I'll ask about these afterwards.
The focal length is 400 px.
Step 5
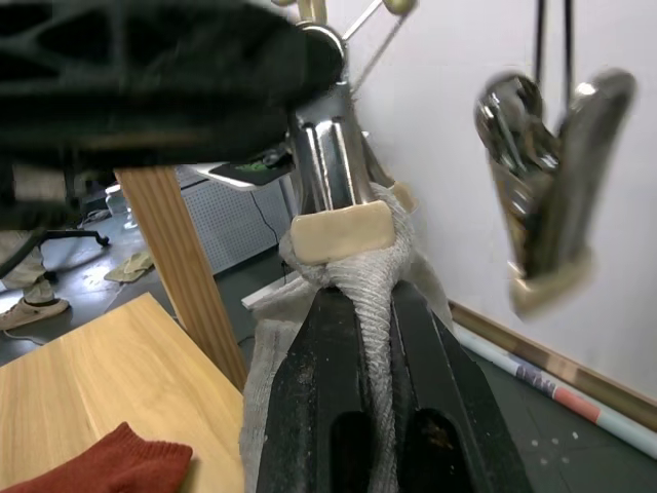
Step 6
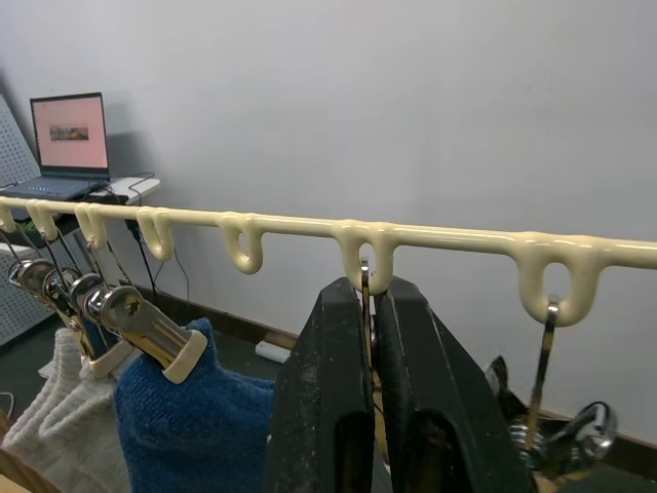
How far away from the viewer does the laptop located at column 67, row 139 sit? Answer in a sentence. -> The laptop located at column 67, row 139 appears at a camera distance of 1064 mm.
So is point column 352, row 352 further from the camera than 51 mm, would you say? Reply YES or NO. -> YES
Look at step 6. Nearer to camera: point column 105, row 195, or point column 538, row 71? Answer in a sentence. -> Comparing point column 105, row 195 with point column 538, row 71, the nearer to the camera is point column 538, row 71.
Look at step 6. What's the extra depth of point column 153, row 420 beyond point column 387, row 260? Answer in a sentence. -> Relative to point column 387, row 260, point column 153, row 420 is further back by 35 mm.
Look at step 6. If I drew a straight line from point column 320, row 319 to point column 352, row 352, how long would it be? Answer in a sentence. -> Taking depth into account, point column 320, row 319 and point column 352, row 352 are 11 mm apart.
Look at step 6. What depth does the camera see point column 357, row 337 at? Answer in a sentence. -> Relative to the camera, point column 357, row 337 sits at a depth of 71 mm.
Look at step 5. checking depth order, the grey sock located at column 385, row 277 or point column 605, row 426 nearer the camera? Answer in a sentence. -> The nearer to the camera, of the grey sock located at column 385, row 277 and point column 605, row 426, is the grey sock located at column 385, row 277.
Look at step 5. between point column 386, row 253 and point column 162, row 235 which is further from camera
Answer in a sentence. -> Of point column 386, row 253 and point column 162, row 235, the one sitting further away is point column 162, row 235.
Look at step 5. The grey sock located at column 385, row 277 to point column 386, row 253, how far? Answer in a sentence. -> From the grey sock located at column 385, row 277 to point column 386, row 253 it is 8 mm.
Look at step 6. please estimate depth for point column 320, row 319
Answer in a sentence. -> The camera is separated from point column 320, row 319 by 77 mm.
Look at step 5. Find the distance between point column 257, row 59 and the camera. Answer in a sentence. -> From where the picture was taken, point column 257, row 59 is about 83 mm away.
